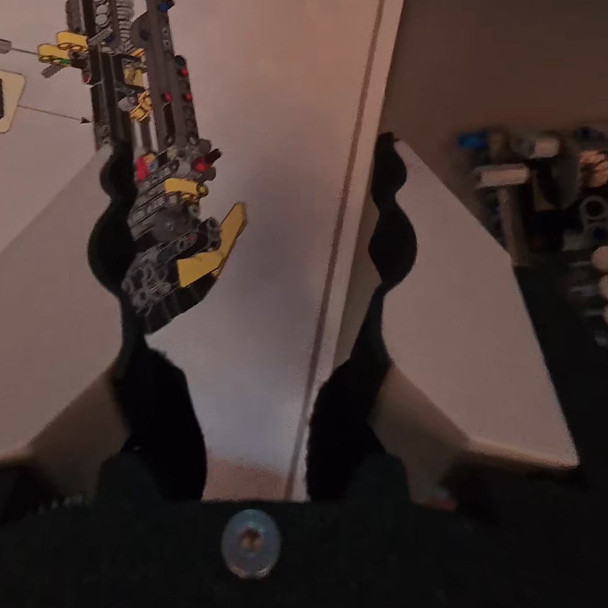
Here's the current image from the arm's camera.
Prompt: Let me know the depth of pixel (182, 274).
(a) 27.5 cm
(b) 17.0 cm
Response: b

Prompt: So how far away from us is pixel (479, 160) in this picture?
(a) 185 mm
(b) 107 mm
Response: a

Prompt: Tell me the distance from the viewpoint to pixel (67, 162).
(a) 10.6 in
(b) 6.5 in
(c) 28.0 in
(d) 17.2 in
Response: b

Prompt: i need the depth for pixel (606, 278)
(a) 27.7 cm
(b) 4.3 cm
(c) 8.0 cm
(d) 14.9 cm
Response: d

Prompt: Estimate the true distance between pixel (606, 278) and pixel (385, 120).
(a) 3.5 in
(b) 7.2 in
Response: a

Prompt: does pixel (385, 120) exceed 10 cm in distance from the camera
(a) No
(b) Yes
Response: b

